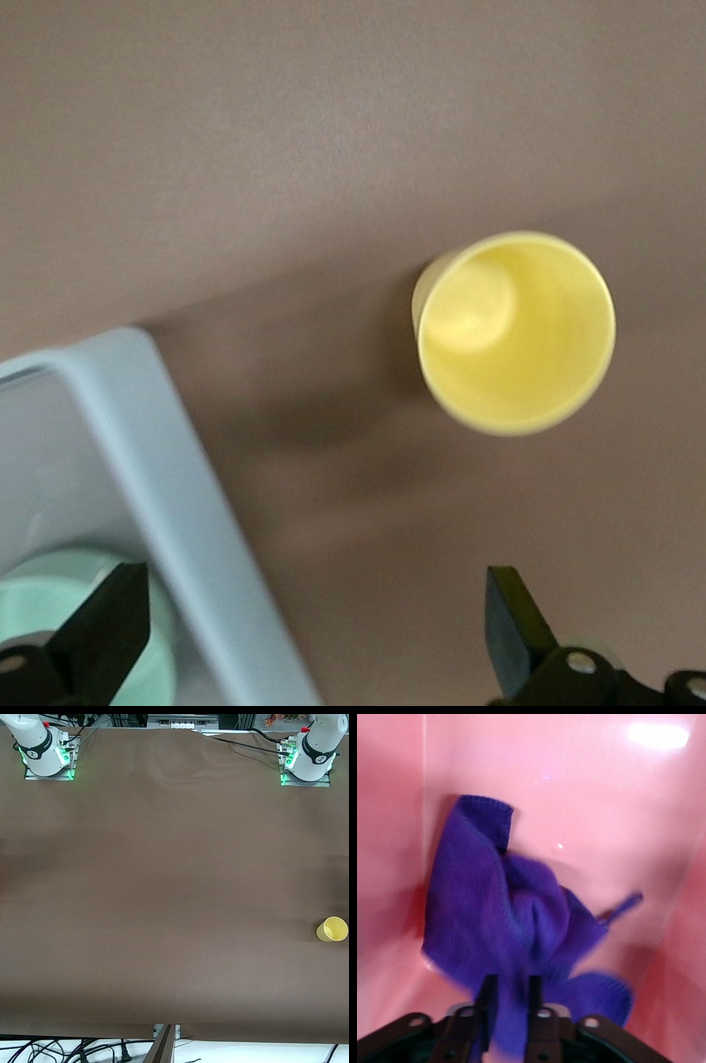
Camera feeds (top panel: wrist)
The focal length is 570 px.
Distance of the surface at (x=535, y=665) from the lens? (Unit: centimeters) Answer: 11
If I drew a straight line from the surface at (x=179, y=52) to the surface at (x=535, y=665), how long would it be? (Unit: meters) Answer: 0.28
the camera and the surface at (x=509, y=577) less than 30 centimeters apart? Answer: Yes
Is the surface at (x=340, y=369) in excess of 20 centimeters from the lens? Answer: Yes
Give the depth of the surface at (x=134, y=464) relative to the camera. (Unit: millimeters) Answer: 196
